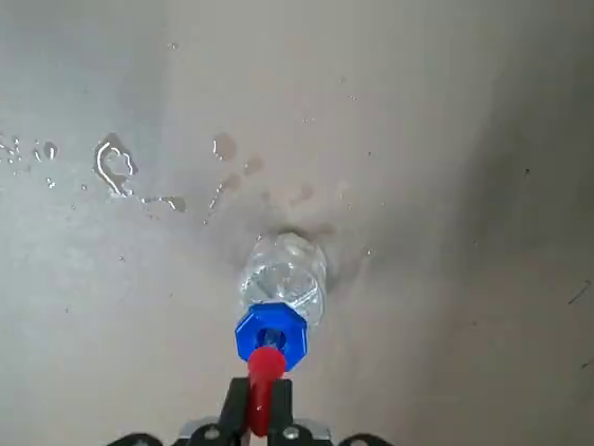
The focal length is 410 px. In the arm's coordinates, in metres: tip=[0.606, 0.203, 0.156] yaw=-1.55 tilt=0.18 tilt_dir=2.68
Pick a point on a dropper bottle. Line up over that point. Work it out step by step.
Dropper bottle: pixel (279, 291)
Where the gripper would land: (274, 350)
Gap right in the image ≈ -0.003 m
Gap up in the image ≈ 0.010 m
Image right, in the arm's axes = (cos(yaw), sin(yaw)) = (cos(-1.55), sin(-1.55)) = (0.021, -1.000)
Image up, in the arm's axes = (-sin(yaw), cos(yaw)) = (1.000, 0.021)
Move = gap right * image right + gap up * image up = -0.003 * (0.021, -1.000) + 0.010 * (1.000, 0.021) = (0.010, 0.003) m
Target = tip + move = (0.606, 0.203) + (0.010, 0.003) = (0.616, 0.206) m
Distance to move = sqrt(0.010^2 + 0.003^2) = 0.010 m
Lined up to begin with (within 0.02 m)? 0.010 < 0.02, so yes
